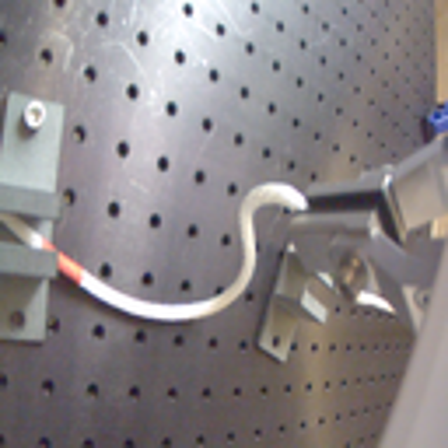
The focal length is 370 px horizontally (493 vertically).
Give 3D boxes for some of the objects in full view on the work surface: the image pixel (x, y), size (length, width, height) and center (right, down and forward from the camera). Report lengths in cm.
- gray mounting bracket: [292, 299], [5.8, 4.5, 2.9], [5.4, 4.8, 25.1] cm

